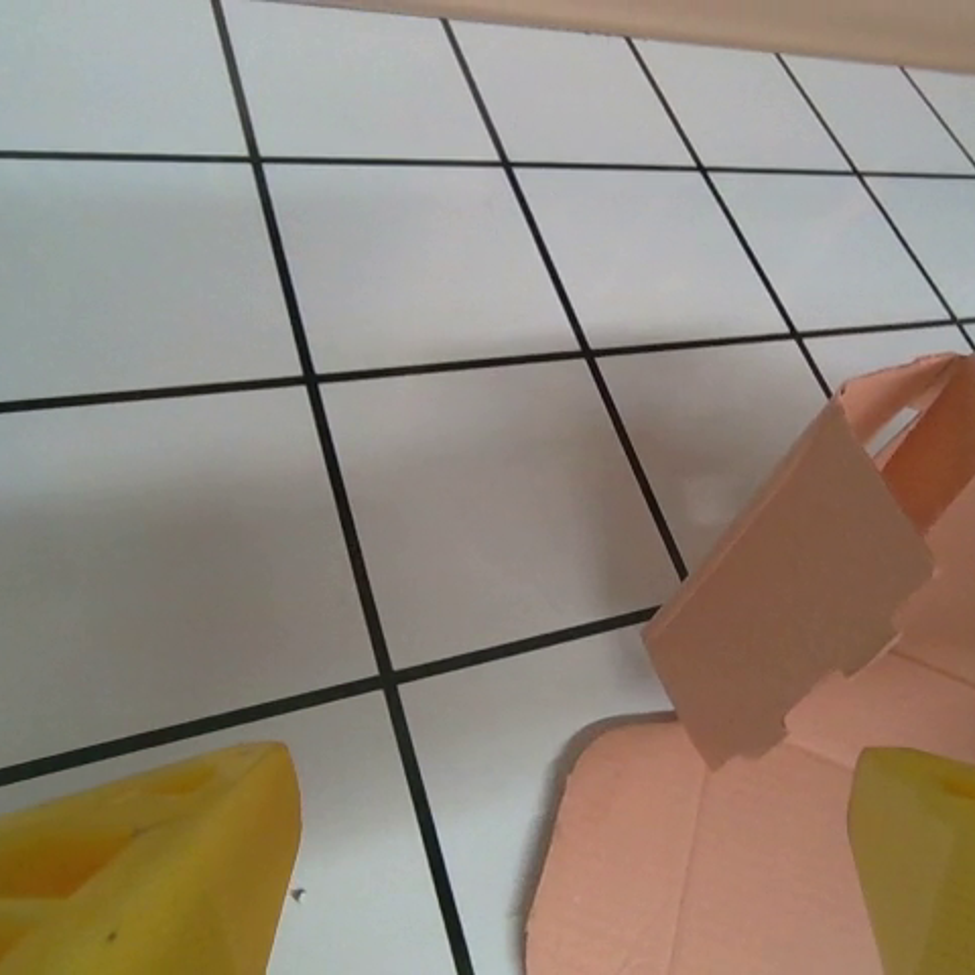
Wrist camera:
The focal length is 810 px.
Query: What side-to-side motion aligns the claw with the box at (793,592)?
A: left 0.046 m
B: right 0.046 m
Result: B
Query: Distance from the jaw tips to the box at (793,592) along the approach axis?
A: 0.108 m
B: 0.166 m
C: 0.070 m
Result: C
